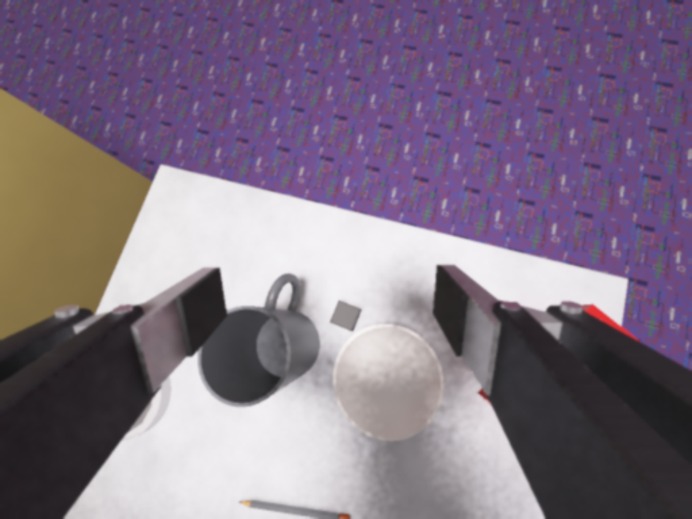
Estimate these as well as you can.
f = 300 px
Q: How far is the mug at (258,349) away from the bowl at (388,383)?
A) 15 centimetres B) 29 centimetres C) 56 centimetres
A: A) 15 centimetres
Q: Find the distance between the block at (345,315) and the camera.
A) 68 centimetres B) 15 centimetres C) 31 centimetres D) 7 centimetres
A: C) 31 centimetres
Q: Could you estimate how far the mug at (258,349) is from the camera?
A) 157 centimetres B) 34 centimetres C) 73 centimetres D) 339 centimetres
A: B) 34 centimetres
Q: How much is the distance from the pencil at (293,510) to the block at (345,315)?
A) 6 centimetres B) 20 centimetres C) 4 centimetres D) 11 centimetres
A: B) 20 centimetres
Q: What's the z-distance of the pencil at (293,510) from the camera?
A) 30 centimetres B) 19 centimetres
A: A) 30 centimetres
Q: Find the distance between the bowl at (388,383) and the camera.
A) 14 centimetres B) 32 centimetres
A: B) 32 centimetres
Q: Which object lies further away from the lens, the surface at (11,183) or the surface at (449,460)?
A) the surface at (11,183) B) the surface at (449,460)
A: A) the surface at (11,183)
